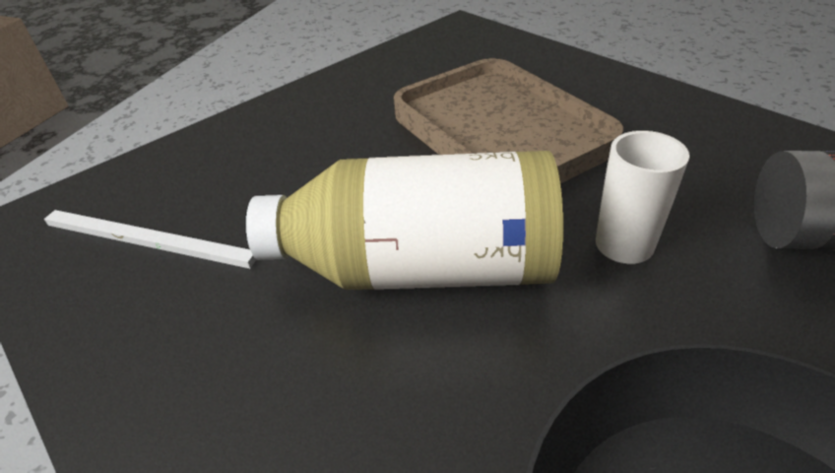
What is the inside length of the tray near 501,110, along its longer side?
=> 124 millimeters.
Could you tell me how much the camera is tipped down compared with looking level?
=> 42°.
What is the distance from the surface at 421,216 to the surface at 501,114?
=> 171 millimeters.
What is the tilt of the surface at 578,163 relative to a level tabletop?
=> 89°.
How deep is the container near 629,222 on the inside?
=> 54 millimeters.
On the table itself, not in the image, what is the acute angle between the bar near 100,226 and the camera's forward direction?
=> 69°.
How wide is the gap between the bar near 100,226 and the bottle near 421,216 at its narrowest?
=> 17 millimeters.
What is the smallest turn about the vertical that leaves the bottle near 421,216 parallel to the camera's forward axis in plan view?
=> 86°.
